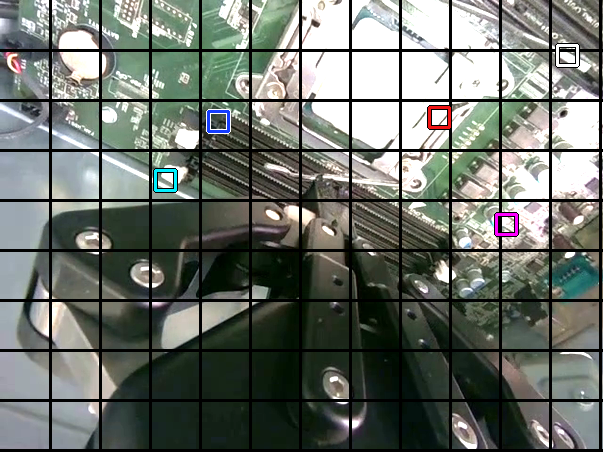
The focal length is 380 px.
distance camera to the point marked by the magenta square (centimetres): 19.6
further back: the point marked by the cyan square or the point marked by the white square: point marked by the cyan square
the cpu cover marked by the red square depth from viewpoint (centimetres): 16.1
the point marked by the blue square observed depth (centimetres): 16.6
